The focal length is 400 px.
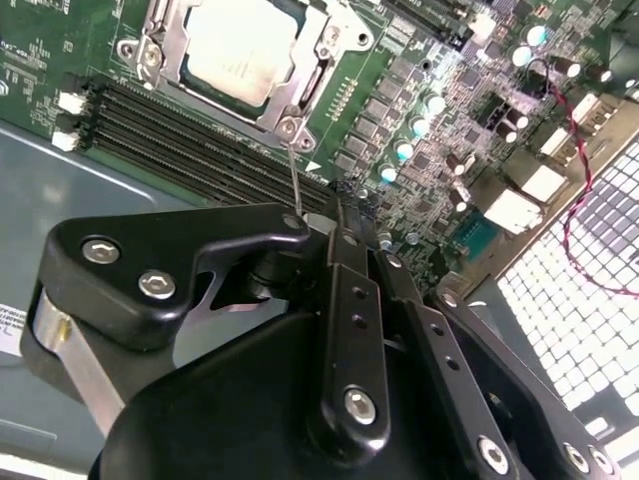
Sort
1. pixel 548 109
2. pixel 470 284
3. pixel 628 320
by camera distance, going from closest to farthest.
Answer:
pixel 628 320
pixel 548 109
pixel 470 284

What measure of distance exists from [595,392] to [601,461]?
0.07 m

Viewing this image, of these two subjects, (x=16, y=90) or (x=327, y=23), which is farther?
(x=16, y=90)

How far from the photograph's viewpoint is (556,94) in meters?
0.17

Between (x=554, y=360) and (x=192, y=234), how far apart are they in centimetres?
14.8

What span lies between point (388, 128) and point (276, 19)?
73 millimetres

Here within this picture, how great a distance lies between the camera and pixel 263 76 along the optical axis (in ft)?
0.59

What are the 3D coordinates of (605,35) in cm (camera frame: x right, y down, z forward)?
(12.9, -9.1, 17.6)

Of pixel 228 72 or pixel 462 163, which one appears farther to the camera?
pixel 462 163

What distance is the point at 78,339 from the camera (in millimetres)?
69

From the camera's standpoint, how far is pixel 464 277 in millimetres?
220

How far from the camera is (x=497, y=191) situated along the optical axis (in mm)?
193

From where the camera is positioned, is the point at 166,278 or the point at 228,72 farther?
the point at 228,72

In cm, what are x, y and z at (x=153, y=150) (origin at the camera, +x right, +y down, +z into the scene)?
(-8.6, -4.6, 20.7)

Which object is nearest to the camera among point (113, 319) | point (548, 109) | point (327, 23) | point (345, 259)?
point (113, 319)

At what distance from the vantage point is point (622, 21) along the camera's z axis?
0.17 metres

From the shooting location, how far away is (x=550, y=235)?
18.5 centimetres

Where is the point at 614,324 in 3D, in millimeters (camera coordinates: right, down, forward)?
(106, 31, 140)

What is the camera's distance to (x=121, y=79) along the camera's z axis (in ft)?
0.62

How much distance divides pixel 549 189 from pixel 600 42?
0.225 feet

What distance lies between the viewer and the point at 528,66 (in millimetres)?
182

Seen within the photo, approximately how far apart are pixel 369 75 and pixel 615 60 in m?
0.11

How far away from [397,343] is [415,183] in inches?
5.46
